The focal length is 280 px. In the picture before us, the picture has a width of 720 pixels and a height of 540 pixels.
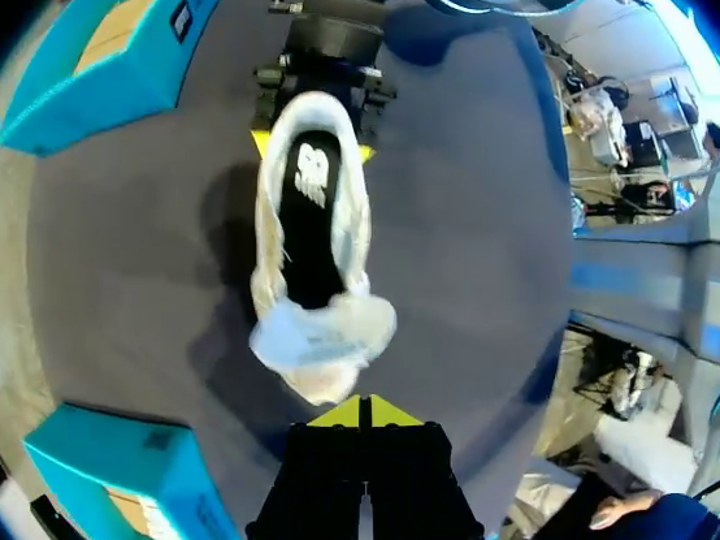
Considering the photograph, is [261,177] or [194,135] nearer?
[261,177]

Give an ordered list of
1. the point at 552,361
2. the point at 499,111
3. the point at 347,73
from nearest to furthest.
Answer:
the point at 347,73
the point at 499,111
the point at 552,361

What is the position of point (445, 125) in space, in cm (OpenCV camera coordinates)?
(11.4, -19.9, 32.6)

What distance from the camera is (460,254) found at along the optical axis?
0.342m

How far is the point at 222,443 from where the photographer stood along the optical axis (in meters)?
0.284

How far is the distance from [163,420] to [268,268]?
293mm

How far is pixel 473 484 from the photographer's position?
0.390 m

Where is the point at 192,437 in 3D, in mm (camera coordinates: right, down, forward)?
(-230, 221, 270)

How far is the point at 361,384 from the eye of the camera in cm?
32.2

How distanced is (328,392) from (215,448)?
0.704ft

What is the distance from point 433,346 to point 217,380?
0.278 metres

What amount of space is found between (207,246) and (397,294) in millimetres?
228

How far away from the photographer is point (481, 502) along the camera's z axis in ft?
1.330

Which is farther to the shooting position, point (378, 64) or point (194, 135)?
point (378, 64)

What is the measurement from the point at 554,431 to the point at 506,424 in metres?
1.979

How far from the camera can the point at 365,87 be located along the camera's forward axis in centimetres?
20.8

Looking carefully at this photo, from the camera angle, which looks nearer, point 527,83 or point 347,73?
point 347,73

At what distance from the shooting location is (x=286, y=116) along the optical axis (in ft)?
0.632

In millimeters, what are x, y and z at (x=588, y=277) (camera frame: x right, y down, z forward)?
(647, 7, 584)

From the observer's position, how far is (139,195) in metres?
0.245

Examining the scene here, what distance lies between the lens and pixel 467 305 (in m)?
0.349

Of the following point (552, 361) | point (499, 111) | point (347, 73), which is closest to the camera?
point (347, 73)

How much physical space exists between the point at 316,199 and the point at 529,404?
50.0 centimetres
